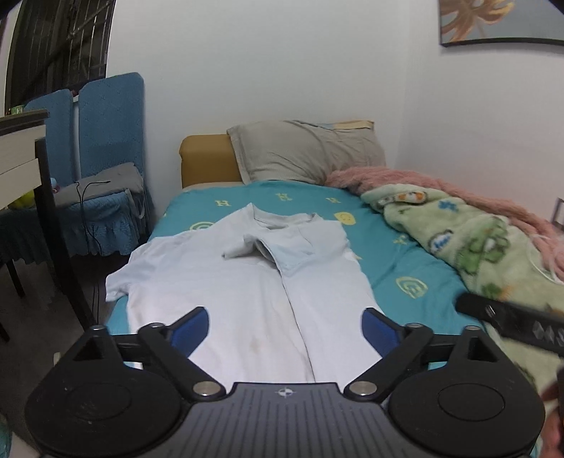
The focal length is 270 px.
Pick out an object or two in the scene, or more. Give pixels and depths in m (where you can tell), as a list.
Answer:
- green cartoon blanket [480, 244]: 0.504 m
- desk [23, 148]
- pale white-blue T-shirt [248, 277]: 0.464 m
- pink fuzzy blanket [426, 180]: 0.822 m
- grey pillow [305, 152]: 1.062 m
- blue-covered chair [112, 126]: 1.019 m

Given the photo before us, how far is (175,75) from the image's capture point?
40.65 inches

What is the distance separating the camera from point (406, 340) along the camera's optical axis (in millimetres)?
81

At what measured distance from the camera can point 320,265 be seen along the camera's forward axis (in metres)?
0.500

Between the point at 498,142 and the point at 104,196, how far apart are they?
1.453 m

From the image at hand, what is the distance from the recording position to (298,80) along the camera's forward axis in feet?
3.744

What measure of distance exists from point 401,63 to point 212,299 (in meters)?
1.491

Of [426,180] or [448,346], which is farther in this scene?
[426,180]

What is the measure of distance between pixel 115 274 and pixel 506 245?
0.859 m

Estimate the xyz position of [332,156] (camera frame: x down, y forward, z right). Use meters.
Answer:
(-0.308, 1.089, 0.212)

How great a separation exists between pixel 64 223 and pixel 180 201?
1.597ft

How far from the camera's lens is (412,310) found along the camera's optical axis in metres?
0.436

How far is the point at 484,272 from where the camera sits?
1.443 feet

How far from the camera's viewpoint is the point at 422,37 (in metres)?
0.978

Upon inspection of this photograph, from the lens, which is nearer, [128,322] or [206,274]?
[128,322]

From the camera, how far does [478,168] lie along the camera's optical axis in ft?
2.695

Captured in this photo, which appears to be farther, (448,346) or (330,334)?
(330,334)

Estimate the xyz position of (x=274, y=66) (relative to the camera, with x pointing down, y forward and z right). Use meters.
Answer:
(-0.772, 1.095, -0.039)
